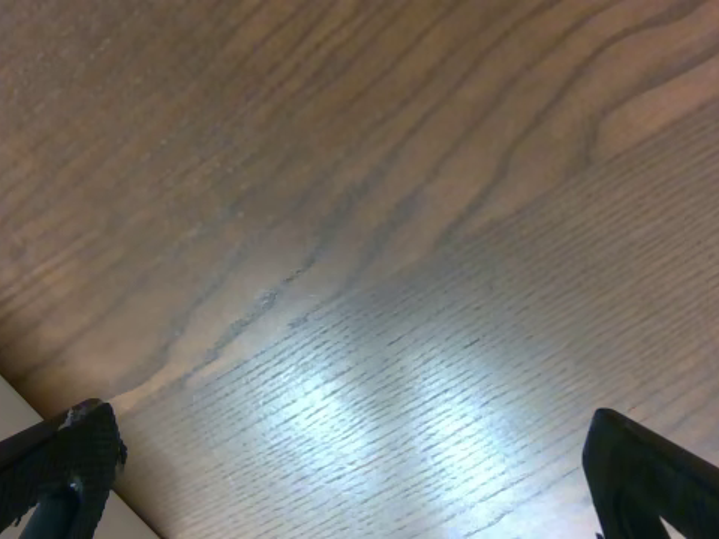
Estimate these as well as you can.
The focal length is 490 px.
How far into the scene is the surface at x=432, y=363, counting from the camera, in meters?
Its depth is about 0.248 meters.
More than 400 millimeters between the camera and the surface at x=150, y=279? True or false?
false
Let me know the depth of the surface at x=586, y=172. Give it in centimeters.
Roughly 21.9 centimeters.
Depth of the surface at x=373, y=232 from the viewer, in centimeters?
That's 22.5 centimeters.
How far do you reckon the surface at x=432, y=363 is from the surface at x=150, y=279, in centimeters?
Roughly 14.5 centimeters.
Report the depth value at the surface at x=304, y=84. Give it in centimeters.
Close to 20.3 centimeters.
